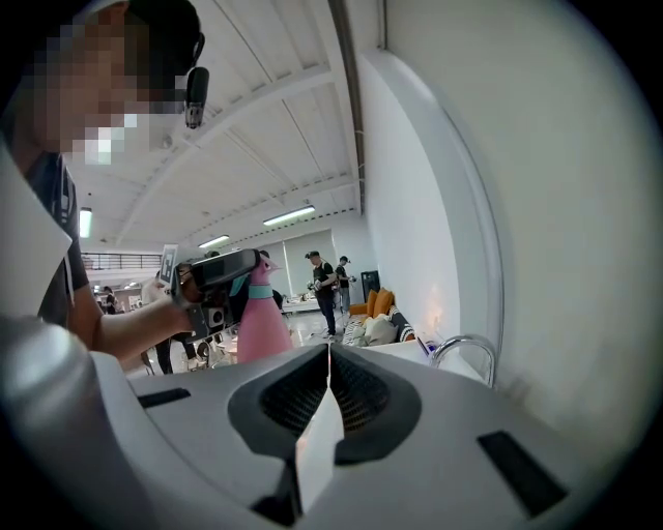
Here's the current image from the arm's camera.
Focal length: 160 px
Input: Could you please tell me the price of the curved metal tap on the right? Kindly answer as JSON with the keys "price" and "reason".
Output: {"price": null, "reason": "The price of the tap cannot be told from the photo."}
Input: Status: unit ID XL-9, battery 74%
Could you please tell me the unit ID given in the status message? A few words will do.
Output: Unit ID XL-9
Input: Is the spot at (351,189) at less than 5 m from the camera? Write 1 for yes and 0 for no.
Output: 1
Input: I'd like the distance from the camera to the pink bottle at pixel (261,319).
Output: 0.18 m
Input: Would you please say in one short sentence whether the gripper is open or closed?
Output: The gripper is closed, with its jaws together around a thin white object.
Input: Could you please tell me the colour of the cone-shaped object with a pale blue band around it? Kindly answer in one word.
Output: Pink
